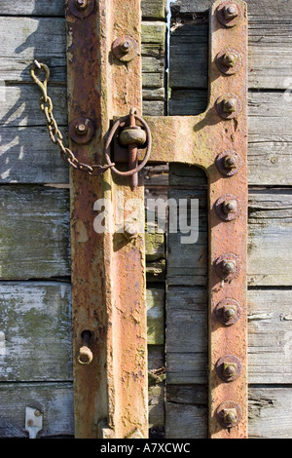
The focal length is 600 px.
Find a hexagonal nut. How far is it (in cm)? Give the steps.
Location: (228, 312)
Edges: (224, 324), (232, 299)
Span in the image = sqrt((232 - 224)^2 + (324 - 299)^2) = 26 px
True span: about 4.8 cm
Distance from the camera = focal length * true span / span in the image = 600 * 4.8 / 26 = 110.8 cm
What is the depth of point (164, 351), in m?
1.132
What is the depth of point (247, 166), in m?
1.106
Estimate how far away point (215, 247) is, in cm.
109.3
